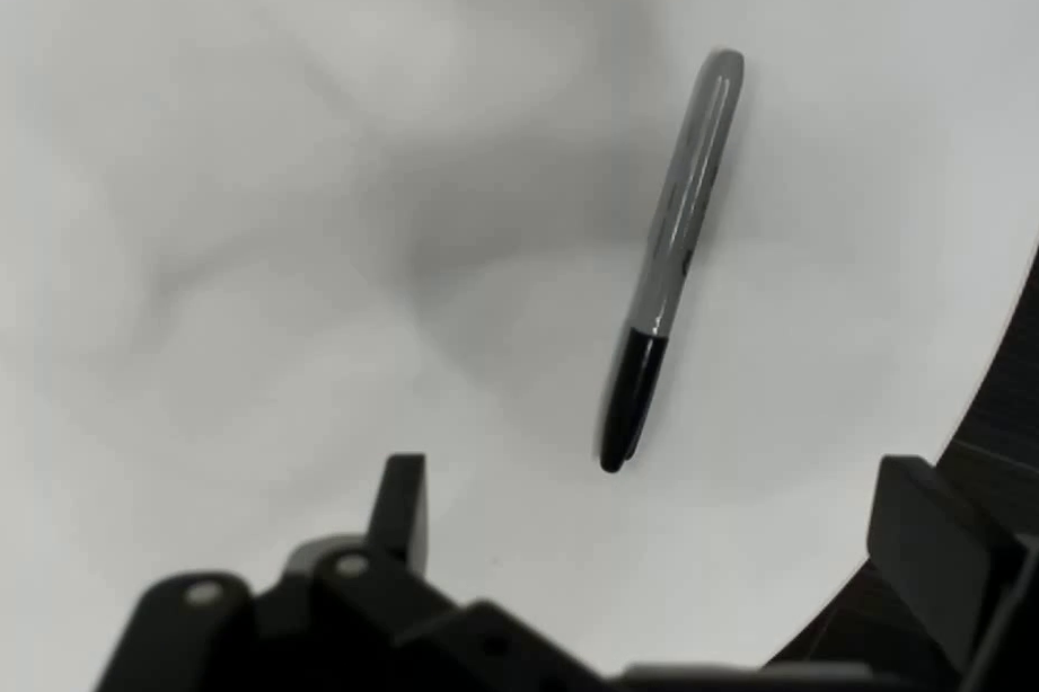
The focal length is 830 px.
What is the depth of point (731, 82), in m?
0.245
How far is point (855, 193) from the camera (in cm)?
26.0
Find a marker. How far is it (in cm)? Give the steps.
Position in the image: (723, 70)
Opposite edges: (606, 470), (727, 49)
Size in pixels = sqrt((727 - 606)^2 + (470 - 49)^2) = 438 px
Physical size ≈ 13.8 cm
Depth = focal length * physical size / size in pixels = 830 * 13.8 / 438 = 26.2 cm
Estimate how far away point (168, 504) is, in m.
0.298
